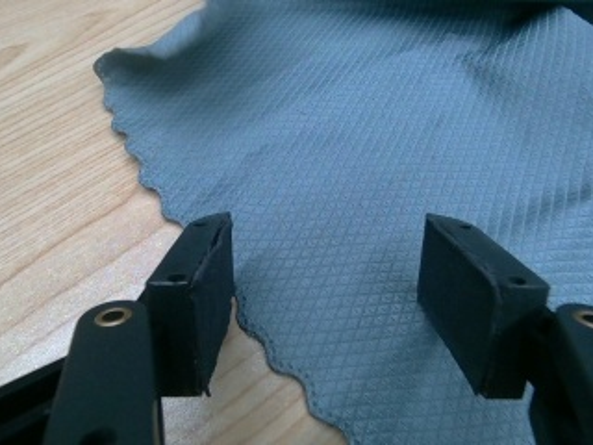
Of the two, the surface at column 260, row 394 and the surface at column 65, row 28, which one is farther back? -> The surface at column 65, row 28.
Please tell me the depth of the surface at column 516, row 89 as seen from the camera. -> 143 mm.
I want the one farther from the camera, the surface at column 310, row 158 or the surface at column 410, row 406. -> The surface at column 310, row 158.
Does the surface at column 37, row 267 lie beyond 70 mm of the camera? Write 1 for yes and 0 for no. -> 1
Guess how far the surface at column 449, row 99 is from the lens. -> 145 mm.
